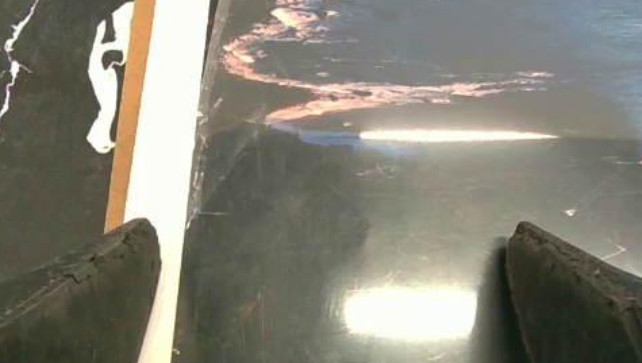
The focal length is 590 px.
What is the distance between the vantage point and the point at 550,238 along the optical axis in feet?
0.42

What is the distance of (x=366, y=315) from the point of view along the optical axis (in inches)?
5.87

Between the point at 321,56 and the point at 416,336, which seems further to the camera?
the point at 321,56

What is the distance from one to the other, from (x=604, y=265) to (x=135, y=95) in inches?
5.25

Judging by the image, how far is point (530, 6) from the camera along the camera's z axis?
0.18 meters

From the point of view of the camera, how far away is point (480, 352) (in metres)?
0.14

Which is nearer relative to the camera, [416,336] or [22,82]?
[416,336]

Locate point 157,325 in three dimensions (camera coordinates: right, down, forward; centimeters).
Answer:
(-4.1, 3.7, 15.1)

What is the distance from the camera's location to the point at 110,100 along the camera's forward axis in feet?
0.57

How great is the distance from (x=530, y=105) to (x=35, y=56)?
151 millimetres

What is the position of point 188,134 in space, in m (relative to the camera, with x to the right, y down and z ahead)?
(-0.037, -0.014, 0.168)

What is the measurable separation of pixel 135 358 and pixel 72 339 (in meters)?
0.03

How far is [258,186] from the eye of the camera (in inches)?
6.36

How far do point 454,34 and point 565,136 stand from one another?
0.04m

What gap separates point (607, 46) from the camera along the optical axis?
172 mm

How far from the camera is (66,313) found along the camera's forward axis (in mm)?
101

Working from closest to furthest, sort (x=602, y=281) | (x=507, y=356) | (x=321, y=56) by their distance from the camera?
(x=602, y=281) < (x=507, y=356) < (x=321, y=56)

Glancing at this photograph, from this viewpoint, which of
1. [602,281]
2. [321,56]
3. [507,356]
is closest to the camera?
[602,281]

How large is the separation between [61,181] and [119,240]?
0.05m

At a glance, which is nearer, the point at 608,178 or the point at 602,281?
the point at 602,281

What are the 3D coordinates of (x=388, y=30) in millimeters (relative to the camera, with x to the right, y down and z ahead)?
(21, -46, 176)

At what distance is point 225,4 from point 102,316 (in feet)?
0.35

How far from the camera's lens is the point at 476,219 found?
0.16 m
